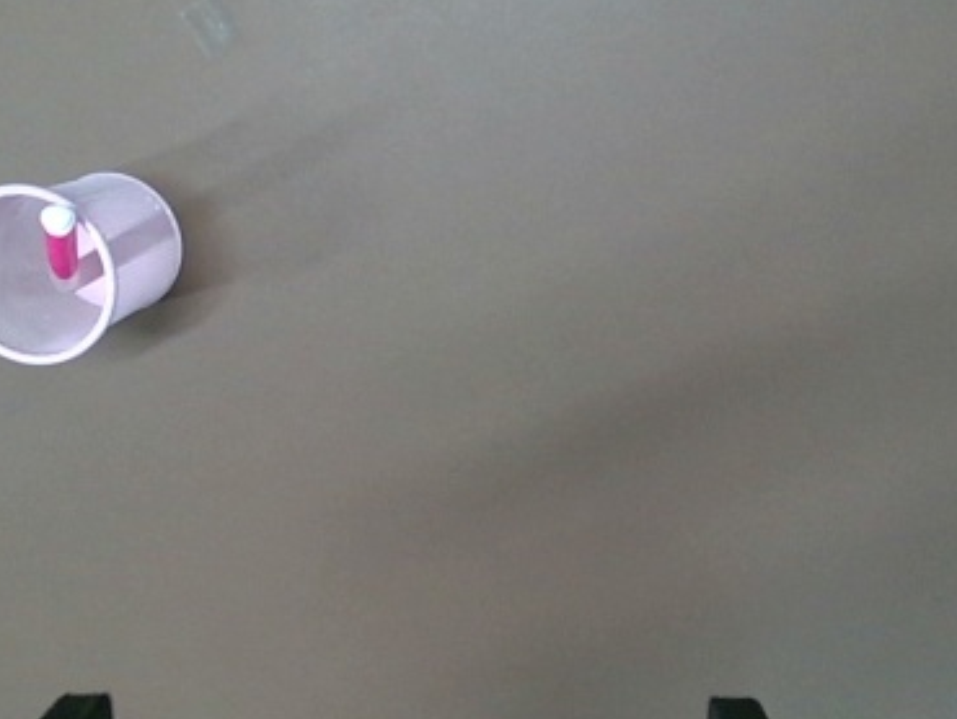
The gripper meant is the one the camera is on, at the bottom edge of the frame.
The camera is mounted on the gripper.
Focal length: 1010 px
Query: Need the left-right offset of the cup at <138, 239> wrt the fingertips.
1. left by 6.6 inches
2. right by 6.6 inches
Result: 1
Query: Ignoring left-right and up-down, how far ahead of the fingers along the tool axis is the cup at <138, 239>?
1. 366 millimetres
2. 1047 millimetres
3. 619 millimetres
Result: 1
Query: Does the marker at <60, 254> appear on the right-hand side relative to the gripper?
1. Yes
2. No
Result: 2
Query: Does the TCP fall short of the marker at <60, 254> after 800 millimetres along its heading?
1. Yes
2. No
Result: 2
